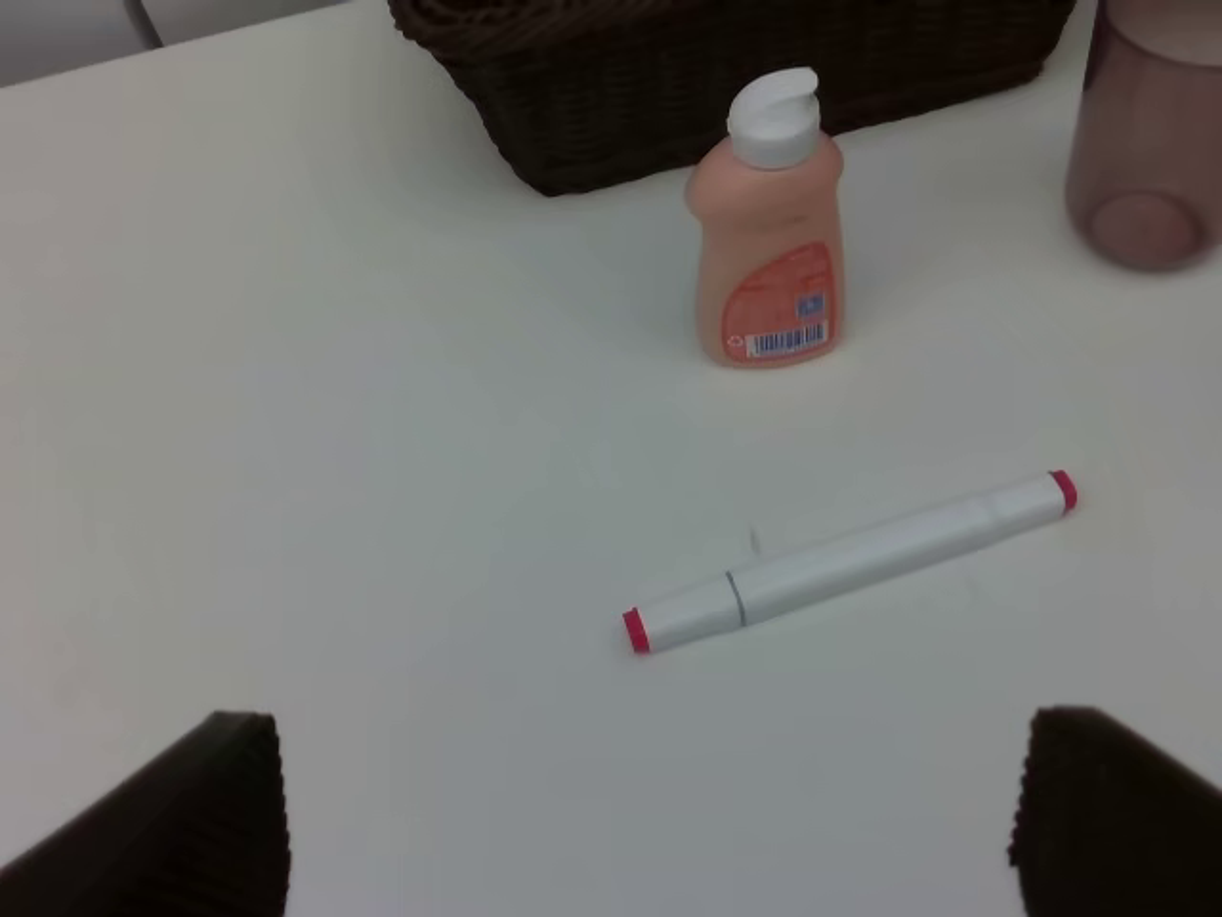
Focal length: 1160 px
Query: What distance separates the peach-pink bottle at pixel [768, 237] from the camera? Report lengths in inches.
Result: ~15.4 in
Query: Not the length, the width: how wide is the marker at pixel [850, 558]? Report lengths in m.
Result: ~0.017 m
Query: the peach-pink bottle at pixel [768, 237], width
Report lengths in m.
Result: ~0.049 m
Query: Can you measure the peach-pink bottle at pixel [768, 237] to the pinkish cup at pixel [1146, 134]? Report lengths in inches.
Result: ~5.3 in
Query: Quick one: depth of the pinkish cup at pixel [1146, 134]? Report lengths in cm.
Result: ~40.0 cm
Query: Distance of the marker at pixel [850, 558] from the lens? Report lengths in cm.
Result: ~38.3 cm
